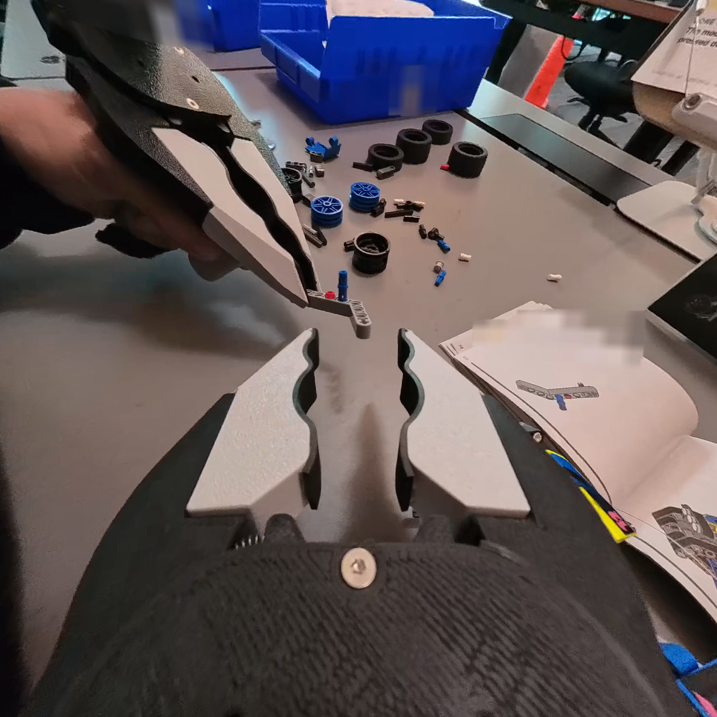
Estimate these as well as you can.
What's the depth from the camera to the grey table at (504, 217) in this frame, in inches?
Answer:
Close to 12.9 in.
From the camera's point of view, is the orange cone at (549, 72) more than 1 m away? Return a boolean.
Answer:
True
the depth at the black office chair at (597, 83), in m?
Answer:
1.604 m or so.
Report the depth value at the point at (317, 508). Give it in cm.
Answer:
I'd estimate 15.5 cm.
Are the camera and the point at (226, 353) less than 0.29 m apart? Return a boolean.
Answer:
True
